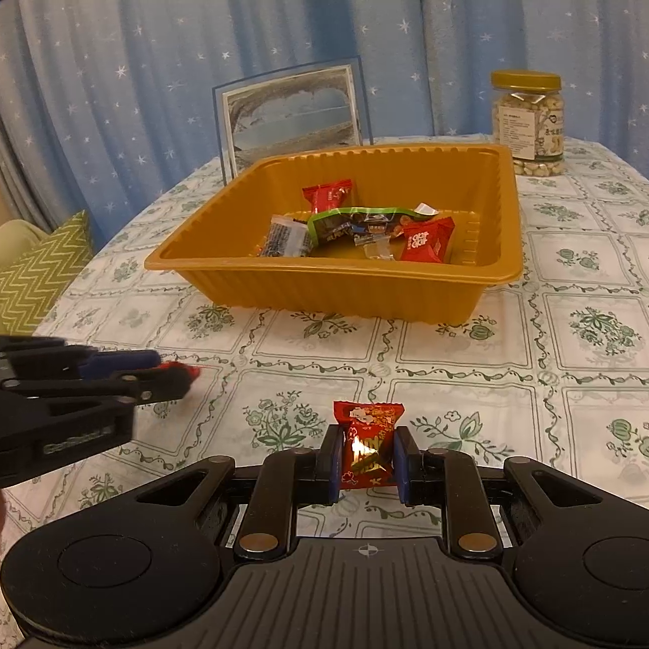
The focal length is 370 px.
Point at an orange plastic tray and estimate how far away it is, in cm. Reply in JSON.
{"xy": [467, 181], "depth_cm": 32.1}
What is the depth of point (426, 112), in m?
0.594
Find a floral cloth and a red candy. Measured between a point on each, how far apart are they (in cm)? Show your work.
Floral cloth: at (619, 366), depth ≈ 19.3 cm
Red candy: at (428, 239), depth ≈ 26.2 cm
Gap across the image ≈ 14.3 cm
Depth gap = 26.2 − 19.3 = 6.9 cm
Straight-line distance = √(gap across the image² + depth gap²) = √(14.3² + 6.9²) = 15.9 cm
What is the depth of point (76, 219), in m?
0.736
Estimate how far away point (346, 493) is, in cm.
16.9
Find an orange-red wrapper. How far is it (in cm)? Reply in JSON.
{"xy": [369, 424], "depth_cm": 14.1}
